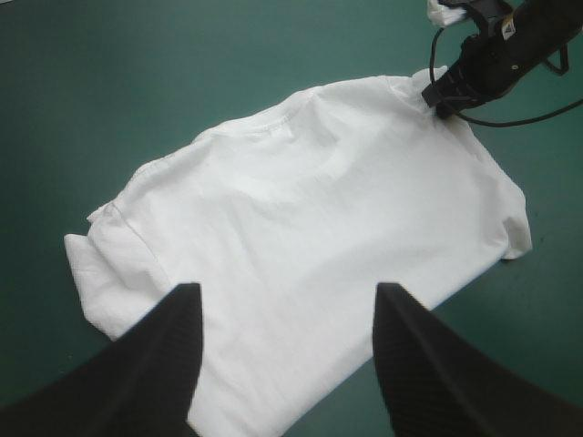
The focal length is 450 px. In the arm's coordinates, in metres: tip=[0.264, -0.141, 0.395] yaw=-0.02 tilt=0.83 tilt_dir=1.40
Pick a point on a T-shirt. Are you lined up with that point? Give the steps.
T-shirt: pixel (329, 195)
Spot straight below the gripper: (235, 388)
Error right in the picture ≈ 0.097 m
Error up in the picture ≈ 0.195 m
Picture right, in the arm's axes = (cos(yaw), sin(yaw)) = (cos(-0.02), sin(-0.02)) = (1.000, -0.020)
Picture up, in the arm's axes = (-sin(yaw), cos(yaw)) = (0.020, 1.000)
Move = error right · picture right + error up · picture up = 0.097 · (1.000, -0.020) + 0.195 · (0.020, 1.000) = (0.101, 0.193) m
New position = tip + move = (0.264, -0.141) + (0.101, 0.193) = (0.365, 0.052) m
Length of the move = √(0.101² + 0.193²) = 0.218 m
Lined up (within 0.02 m)? 0.218 ≥ 0.02, so no
